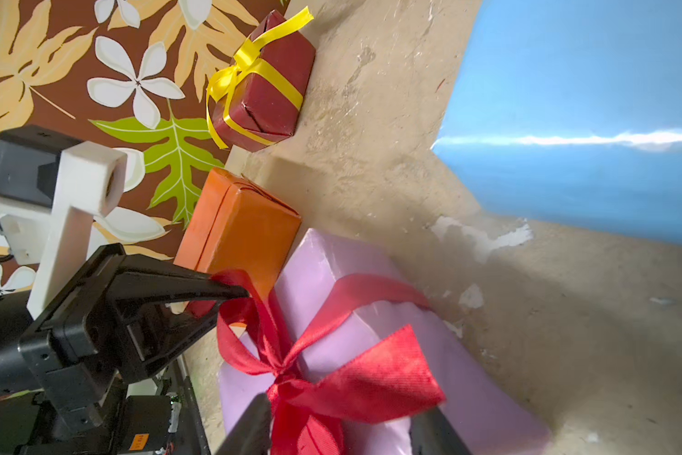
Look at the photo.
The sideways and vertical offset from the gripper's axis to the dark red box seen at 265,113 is 9.6 centimetres to the left and 4.0 centimetres up.
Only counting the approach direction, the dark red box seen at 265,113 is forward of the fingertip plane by 35.3 centimetres.
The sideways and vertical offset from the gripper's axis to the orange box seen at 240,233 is 10.0 centimetres to the left and 5.0 centimetres down.
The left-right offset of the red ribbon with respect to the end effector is 1.3 centimetres to the right.
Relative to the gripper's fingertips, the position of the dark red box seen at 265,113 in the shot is higher.
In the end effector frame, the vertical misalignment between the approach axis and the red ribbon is 0.7 centimetres up.
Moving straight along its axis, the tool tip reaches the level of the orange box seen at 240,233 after 21.4 centimetres.
